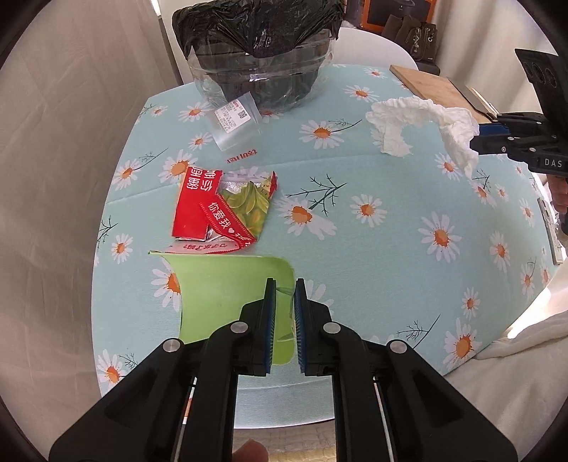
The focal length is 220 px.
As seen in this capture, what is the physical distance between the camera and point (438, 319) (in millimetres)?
177

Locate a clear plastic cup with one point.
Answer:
[235, 122]

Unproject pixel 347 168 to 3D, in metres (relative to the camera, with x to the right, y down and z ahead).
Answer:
(0.079, -0.077, 0.256)

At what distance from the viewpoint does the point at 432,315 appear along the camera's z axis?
0.589 feet

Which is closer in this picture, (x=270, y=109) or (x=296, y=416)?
(x=296, y=416)

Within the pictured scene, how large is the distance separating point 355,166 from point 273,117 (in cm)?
14.6

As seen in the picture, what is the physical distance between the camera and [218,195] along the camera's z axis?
0.23 m

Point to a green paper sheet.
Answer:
[227, 291]

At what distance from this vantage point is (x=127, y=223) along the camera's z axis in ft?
0.78

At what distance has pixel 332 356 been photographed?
0.07m

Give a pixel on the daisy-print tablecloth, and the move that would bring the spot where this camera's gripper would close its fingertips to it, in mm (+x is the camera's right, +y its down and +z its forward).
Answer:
(390, 248), offset (114, -16, 82)

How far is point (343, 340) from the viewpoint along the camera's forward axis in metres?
0.07

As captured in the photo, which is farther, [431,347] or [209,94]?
[209,94]

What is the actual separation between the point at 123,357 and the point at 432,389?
0.919 ft

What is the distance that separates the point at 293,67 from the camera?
223mm

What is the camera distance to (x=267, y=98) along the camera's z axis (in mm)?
260

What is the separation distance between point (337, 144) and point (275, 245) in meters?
0.16

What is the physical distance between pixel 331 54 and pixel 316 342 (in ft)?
1.24

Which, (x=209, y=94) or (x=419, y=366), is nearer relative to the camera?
(x=419, y=366)

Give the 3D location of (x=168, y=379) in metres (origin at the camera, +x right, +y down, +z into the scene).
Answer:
(-0.036, 0.046, 0.049)
